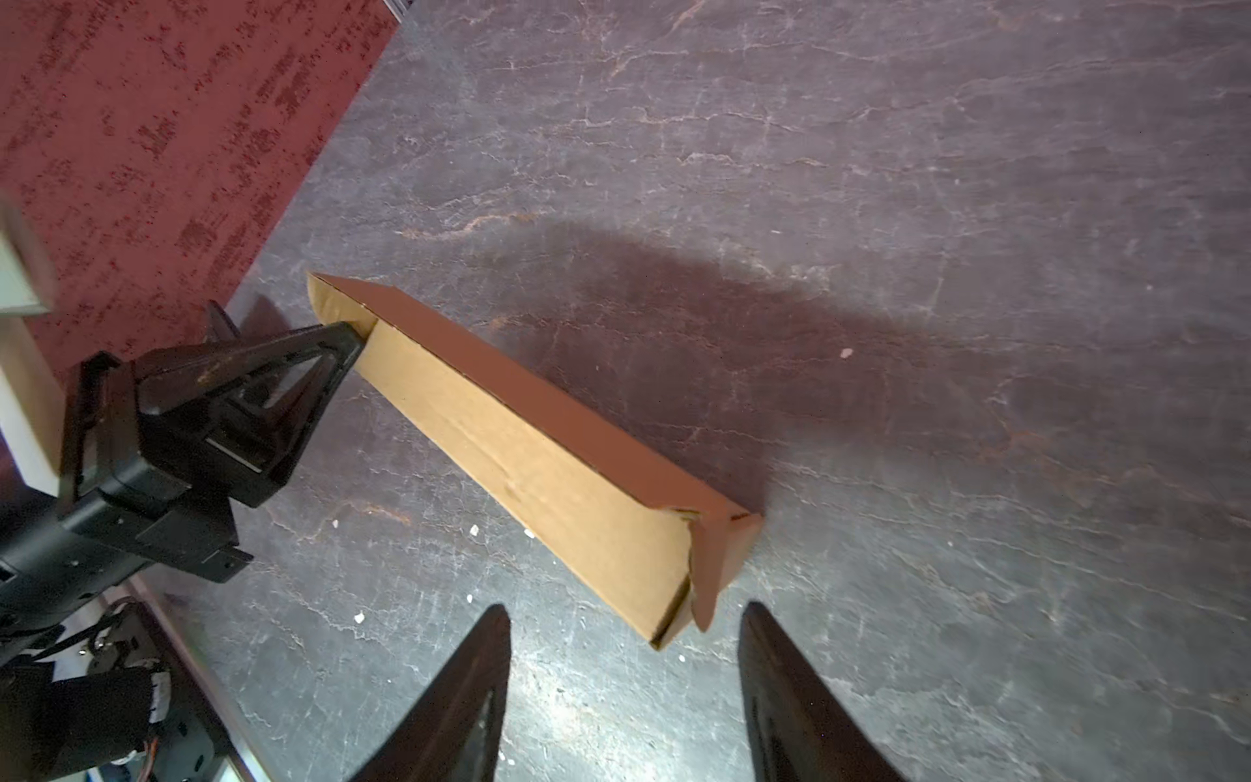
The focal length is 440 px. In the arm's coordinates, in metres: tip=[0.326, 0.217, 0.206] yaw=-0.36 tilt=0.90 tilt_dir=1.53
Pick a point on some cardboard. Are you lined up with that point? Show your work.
Cardboard: at (649, 535)
Spot straight below the gripper: (672, 609)
Gap right in the picture: about -0.005 m
Gap up in the picture: about 0.019 m
Picture right, in the arm's axes = (cos(yaw), sin(yaw)) = (cos(-0.36), sin(-0.36)) = (0.936, -0.352)
Picture up, in the arm's axes = (-sin(yaw), cos(yaw)) = (0.352, 0.936)
Move = gap right * picture right + gap up * picture up = -0.005 * (0.936, -0.352) + 0.019 * (0.352, 0.936) = (0.002, 0.020) m
Target = tip + move = (0.326, 0.217) + (0.002, 0.020) = (0.328, 0.237) m
Length of the move = sqrt(0.002^2 + 0.020^2) = 0.02010 m
Lined up (within 0.02 m)? 0.02010 >= 0.02, so no
